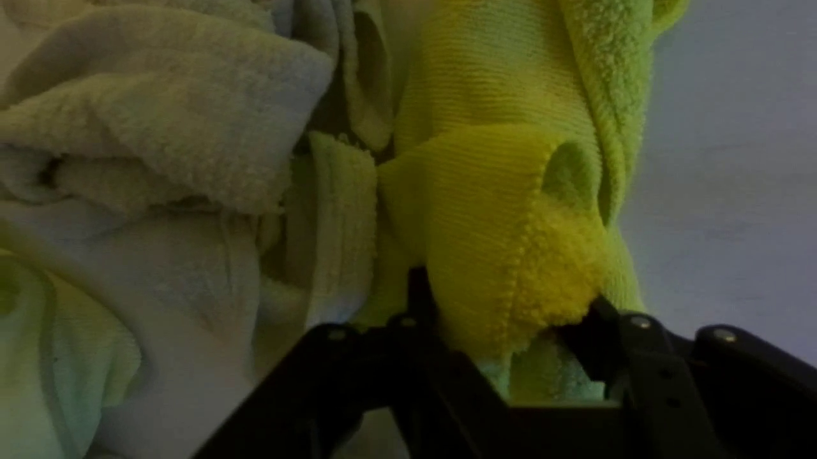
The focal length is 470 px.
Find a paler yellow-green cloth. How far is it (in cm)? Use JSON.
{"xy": [506, 176], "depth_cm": 13.3}
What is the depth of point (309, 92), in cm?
13.5
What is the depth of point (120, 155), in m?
0.14
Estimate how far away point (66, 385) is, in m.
0.23
